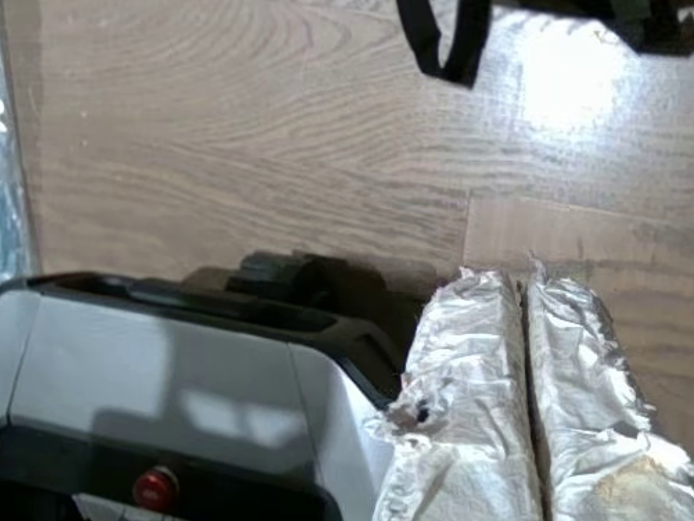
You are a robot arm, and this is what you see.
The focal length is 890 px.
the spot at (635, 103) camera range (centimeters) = 71.2
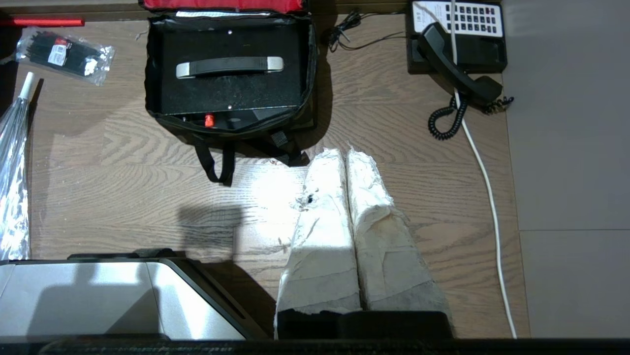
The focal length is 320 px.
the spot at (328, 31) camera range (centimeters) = 76.1
